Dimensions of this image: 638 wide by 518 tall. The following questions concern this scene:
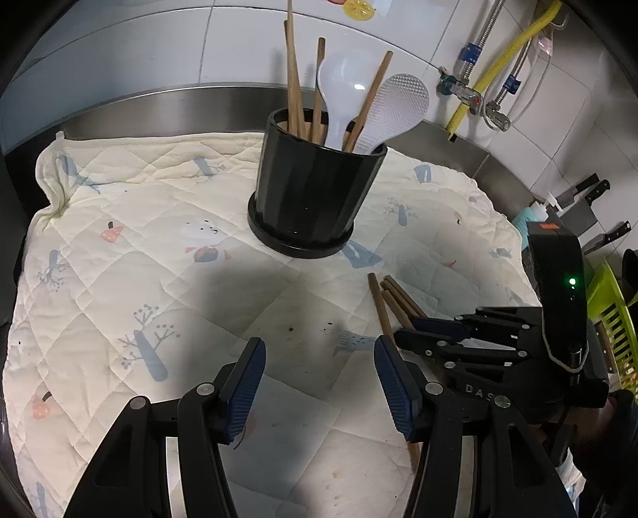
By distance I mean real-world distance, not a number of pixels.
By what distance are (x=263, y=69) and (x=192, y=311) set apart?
285mm

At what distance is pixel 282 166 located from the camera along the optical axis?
0.547ft

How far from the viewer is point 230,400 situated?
0.073 meters

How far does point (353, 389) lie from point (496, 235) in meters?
0.414

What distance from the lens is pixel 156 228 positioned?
0.657ft

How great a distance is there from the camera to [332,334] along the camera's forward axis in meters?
0.192

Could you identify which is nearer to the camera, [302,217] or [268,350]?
[268,350]

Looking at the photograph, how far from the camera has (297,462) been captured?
128 millimetres

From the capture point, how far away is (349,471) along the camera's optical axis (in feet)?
0.430

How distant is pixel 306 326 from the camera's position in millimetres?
190

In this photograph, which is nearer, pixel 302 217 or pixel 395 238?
pixel 302 217

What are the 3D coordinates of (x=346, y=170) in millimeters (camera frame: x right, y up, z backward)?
(19, 75, -162)

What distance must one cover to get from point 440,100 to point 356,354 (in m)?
0.454

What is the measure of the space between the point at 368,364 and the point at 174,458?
0.529ft

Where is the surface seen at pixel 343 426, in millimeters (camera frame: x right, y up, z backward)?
(17, -106, -151)

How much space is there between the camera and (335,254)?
244 millimetres

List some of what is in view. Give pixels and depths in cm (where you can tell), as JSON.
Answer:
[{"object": "black holder", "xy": [315, 199], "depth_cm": 18.2}, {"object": "steel ledge", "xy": [180, 108], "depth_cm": 19.4}, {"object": "green basket", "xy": [614, 315]}, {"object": "quilted cloth", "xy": [160, 259], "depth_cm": 18.4}, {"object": "white spoon", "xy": [343, 92], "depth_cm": 18.8}, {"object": "white rice paddle", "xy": [399, 108], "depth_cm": 17.5}]

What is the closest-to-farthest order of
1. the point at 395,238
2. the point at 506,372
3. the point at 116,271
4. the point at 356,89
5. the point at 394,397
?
the point at 394,397
the point at 506,372
the point at 116,271
the point at 356,89
the point at 395,238
